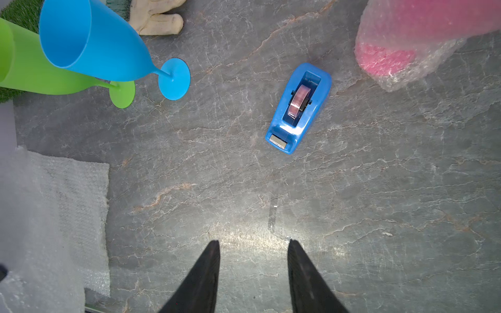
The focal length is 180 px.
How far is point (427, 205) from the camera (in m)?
0.244
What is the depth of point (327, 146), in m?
0.276
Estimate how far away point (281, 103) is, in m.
0.252
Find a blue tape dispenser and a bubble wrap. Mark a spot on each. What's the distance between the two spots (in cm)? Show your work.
Blue tape dispenser: pixel (305, 95), depth: about 23.0 cm
Bubble wrap: pixel (53, 190), depth: about 44.8 cm
Offset across the image: about 60.0 cm
Depth offset = 44.8 - 23.0 = 21.8 cm
Total distance = sqrt(offset across the image^2 + depth offset^2) = sqrt(60.0^2 + 21.8^2) = 63.8 cm
